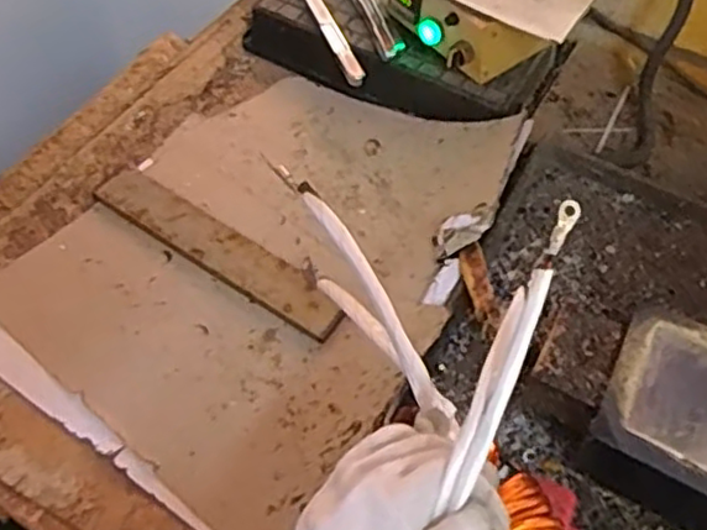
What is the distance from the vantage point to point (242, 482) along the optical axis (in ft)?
2.254

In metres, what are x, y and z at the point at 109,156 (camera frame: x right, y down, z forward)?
(-0.275, -0.126, 0.881)

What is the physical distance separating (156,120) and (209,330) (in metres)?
0.294

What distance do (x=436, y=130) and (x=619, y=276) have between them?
265 millimetres

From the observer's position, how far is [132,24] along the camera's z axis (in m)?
1.527

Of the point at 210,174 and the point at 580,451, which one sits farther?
the point at 210,174

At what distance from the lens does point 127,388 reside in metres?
0.731

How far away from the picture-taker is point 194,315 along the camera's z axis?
0.776 m

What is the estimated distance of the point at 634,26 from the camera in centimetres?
97.9

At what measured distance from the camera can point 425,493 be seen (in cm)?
42.4

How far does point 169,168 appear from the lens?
2.923ft

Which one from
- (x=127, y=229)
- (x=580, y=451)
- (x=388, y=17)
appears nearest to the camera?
(x=580, y=451)

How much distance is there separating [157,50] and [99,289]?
34.0cm

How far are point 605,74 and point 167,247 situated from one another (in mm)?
584

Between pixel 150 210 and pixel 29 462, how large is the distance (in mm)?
270

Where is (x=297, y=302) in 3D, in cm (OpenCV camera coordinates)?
(-5.4, 3.4, 77.2)

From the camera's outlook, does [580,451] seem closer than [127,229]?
Yes

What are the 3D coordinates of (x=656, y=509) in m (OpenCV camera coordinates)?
(0.246, 0.195, 0.643)

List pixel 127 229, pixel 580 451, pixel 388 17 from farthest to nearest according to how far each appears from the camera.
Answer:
pixel 388 17
pixel 127 229
pixel 580 451

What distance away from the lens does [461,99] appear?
0.889 m

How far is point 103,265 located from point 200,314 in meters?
0.123

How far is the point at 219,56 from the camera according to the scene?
987mm

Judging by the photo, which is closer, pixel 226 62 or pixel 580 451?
pixel 580 451
